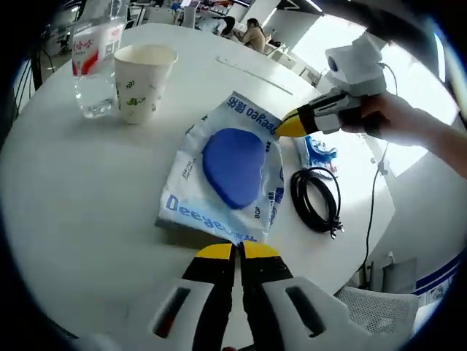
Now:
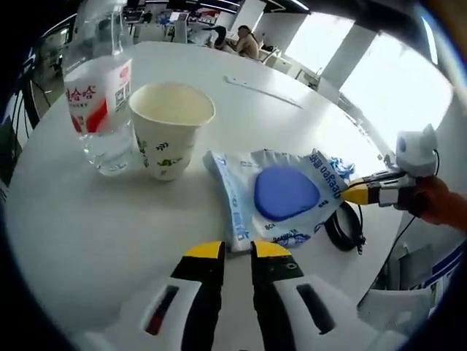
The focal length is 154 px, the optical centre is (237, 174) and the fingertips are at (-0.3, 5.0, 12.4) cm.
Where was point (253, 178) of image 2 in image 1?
[209, 134]
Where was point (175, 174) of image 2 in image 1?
[141, 117]
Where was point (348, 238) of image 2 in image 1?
[321, 218]
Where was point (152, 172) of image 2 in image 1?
[124, 114]
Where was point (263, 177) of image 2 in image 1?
[218, 135]
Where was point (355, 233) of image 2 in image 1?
[330, 215]
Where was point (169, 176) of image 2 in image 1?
[136, 118]
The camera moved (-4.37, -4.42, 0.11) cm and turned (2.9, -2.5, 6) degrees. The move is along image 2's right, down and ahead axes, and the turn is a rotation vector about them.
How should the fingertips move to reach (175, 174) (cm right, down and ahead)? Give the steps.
In image 1: (141, 117)
Lens distortion: too large to triangulate
Estimated depth ≈ 14.3 cm
Right of the camera ≈ -6.1 cm
Down from the camera ≈ 0.0 cm
Offset = (right, down, depth) - fingertips = (-6.1, 0.0, 14.3) - (-0.3, 5.0, 12.4) = (-5.8, -5.0, 1.9) cm
Between the fingers? no
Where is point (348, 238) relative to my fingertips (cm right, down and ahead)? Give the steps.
In image 1: (321, 218)
Lens distortion: too large to triangulate
Estimated depth ≈ 18.4 cm
Right of the camera ≈ 17.7 cm
Down from the camera ≈ 10.2 cm
Offset = (right, down, depth) - fingertips = (17.7, 10.2, 18.4) - (-0.3, 5.0, 12.4) = (18.0, 5.2, 6.0) cm
Between the fingers? no
